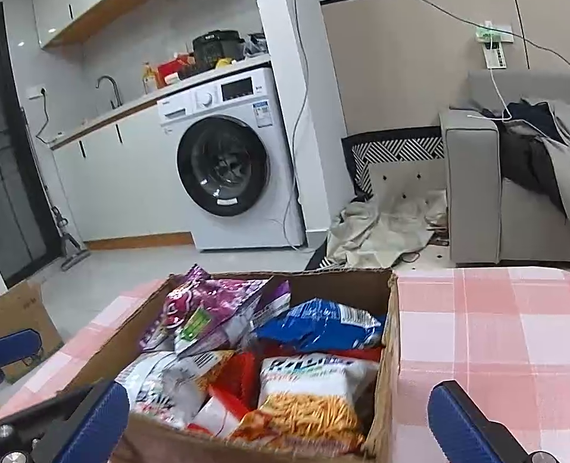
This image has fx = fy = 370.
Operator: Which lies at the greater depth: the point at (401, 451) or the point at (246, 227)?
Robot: The point at (246, 227)
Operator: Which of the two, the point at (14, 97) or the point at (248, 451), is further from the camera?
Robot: The point at (14, 97)
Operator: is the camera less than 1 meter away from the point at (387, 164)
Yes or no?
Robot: No
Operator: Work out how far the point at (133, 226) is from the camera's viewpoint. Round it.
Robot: Around 2.7 meters
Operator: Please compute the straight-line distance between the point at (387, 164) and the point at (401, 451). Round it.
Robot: Around 2.5 meters
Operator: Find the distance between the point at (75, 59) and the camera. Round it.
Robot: Around 2.9 meters
